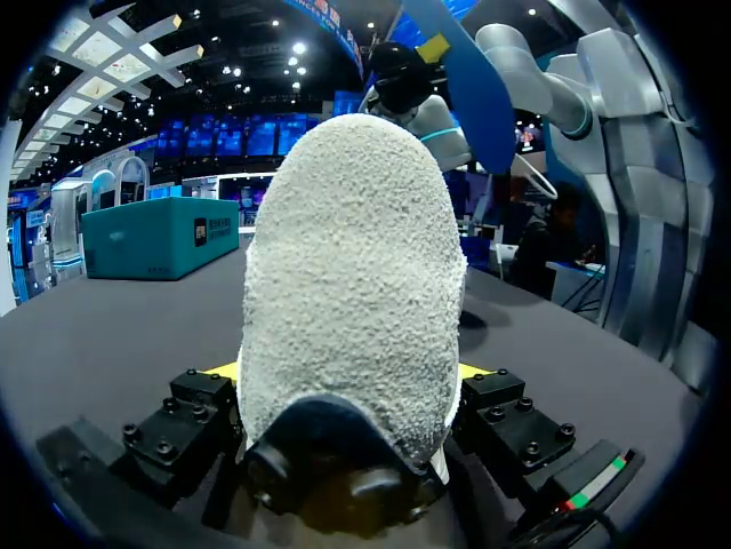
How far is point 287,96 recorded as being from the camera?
14.419ft

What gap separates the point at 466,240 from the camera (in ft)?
8.286

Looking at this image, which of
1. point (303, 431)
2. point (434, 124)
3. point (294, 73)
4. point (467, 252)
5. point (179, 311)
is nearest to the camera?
point (303, 431)

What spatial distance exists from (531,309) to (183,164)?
6360 millimetres

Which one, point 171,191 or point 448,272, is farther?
point 171,191

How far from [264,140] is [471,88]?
578.1cm

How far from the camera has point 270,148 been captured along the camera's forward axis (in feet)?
15.575

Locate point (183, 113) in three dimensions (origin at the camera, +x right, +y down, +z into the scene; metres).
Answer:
(-4.206, -3.859, 3.700)

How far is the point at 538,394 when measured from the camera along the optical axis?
0.119m

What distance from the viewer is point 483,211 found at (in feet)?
7.047

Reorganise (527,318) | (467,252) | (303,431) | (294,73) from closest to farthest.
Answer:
(303,431), (527,318), (467,252), (294,73)

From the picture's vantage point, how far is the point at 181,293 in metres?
0.275

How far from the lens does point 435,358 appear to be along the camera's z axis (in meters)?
0.056

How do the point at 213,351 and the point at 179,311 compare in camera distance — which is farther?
the point at 179,311

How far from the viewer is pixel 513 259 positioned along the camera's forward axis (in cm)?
144.7

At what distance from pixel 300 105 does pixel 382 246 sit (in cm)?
624.8

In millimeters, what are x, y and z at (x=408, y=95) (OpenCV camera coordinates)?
(72, -254, 272)

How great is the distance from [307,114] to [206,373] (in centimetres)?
619.5

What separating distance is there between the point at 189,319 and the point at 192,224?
248mm

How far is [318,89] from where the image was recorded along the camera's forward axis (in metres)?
4.269

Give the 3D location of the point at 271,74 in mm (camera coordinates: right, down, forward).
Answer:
(-1910, -4394, 3739)

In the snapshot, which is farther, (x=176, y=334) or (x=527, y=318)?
(x=527, y=318)

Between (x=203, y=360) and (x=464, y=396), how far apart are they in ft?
0.569
